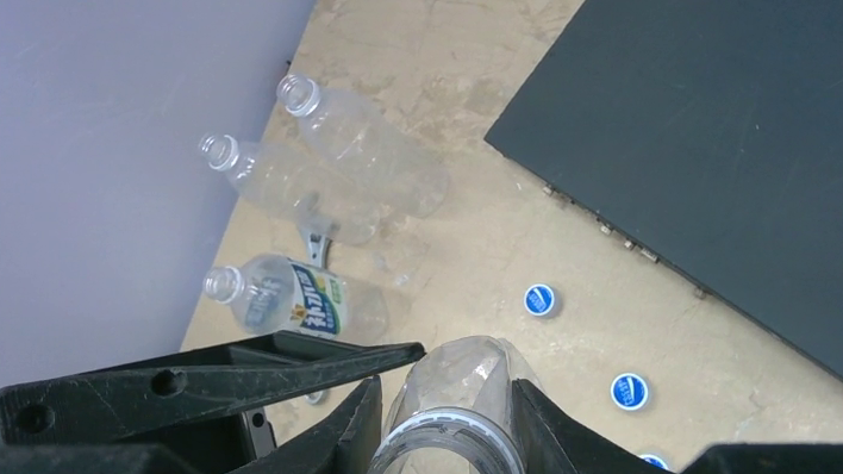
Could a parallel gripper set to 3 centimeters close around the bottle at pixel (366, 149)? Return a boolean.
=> False
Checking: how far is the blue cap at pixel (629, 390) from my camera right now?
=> Approx. 41.3 centimeters
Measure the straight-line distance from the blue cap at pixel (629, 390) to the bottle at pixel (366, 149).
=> Approx. 30.0 centimeters
